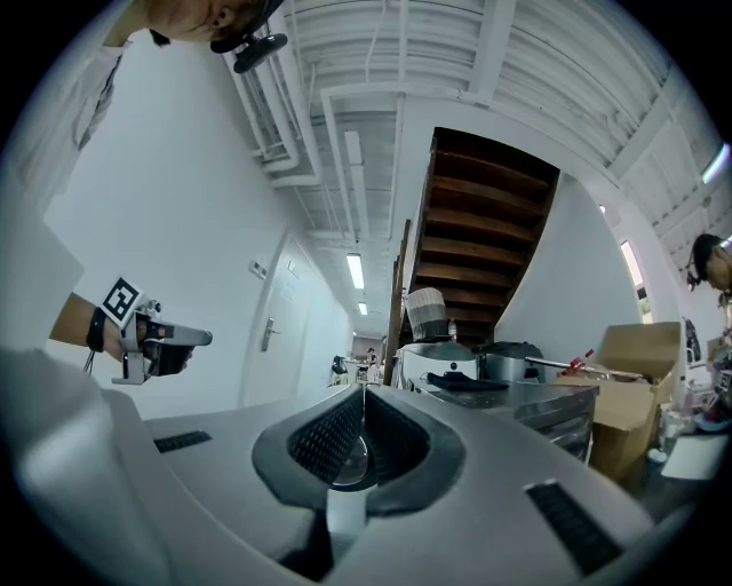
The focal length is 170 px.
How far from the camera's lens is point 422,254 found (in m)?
1.617

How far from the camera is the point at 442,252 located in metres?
1.522

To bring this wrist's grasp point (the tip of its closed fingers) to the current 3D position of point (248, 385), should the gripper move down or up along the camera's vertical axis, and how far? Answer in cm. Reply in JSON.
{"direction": "down", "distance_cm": 70.4}

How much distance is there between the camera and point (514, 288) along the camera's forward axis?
1.606m

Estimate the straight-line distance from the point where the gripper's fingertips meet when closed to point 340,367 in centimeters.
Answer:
438.3

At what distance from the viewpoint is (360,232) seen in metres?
2.054

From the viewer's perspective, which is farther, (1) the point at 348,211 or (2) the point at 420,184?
(1) the point at 348,211

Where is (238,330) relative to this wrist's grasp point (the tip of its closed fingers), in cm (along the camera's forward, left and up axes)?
(109.3, 100.9, -19.8)

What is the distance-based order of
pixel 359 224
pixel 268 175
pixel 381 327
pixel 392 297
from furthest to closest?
pixel 381 327 → pixel 392 297 → pixel 359 224 → pixel 268 175

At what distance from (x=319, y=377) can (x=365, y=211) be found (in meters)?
3.010

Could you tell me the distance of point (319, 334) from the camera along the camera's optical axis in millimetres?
3053

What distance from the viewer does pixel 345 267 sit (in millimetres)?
3403

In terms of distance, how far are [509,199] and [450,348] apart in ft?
4.626

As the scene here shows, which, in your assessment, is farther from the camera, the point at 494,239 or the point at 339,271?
the point at 339,271

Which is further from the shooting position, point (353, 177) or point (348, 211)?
point (348, 211)

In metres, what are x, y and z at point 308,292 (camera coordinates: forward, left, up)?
(2.424, 0.815, 0.095)

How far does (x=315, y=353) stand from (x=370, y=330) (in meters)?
2.019

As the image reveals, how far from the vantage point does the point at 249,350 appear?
132.2 centimetres

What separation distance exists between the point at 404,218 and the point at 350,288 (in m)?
2.650

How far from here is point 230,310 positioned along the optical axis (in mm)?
1110

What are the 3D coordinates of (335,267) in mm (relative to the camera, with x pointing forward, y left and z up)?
(3422, 585, 643)

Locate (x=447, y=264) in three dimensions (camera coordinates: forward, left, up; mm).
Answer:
(1693, -875, 359)

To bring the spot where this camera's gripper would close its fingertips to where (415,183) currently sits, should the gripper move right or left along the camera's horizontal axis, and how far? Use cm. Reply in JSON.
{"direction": "right", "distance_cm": 46.0}

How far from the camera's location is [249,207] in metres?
1.152

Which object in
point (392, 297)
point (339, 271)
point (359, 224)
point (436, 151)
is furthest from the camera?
point (339, 271)

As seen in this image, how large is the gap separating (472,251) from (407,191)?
0.845m

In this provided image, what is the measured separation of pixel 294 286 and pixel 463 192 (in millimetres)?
2035
